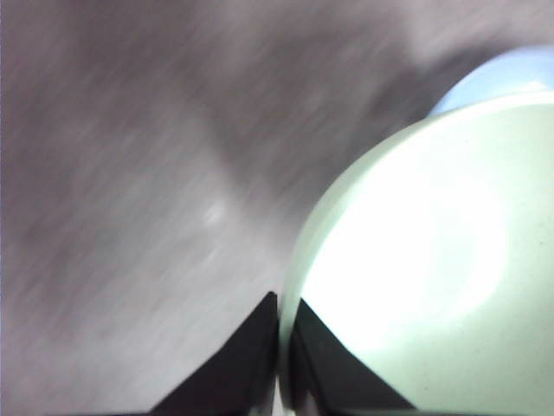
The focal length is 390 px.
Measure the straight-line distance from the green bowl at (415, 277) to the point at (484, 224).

3.3 cm

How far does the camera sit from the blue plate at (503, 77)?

25.7 cm

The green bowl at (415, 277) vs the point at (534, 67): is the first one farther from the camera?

no

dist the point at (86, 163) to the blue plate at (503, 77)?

26.0 cm

